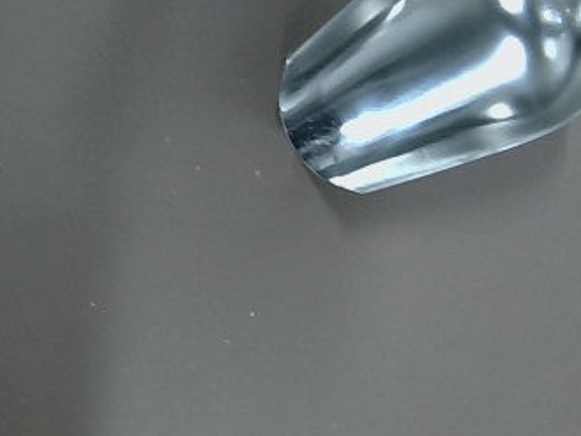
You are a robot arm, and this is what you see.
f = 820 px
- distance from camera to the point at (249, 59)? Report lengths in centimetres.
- 37 cm from the camera.
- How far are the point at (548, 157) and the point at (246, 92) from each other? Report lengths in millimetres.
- About 145 mm, straight-line.
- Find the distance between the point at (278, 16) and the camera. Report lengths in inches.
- I'd estimate 15 in.
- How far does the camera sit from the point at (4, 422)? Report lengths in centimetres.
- Estimated at 36 cm.
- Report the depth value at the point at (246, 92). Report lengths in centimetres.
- 37 cm, roughly.
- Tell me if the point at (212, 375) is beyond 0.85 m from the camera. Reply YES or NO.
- NO
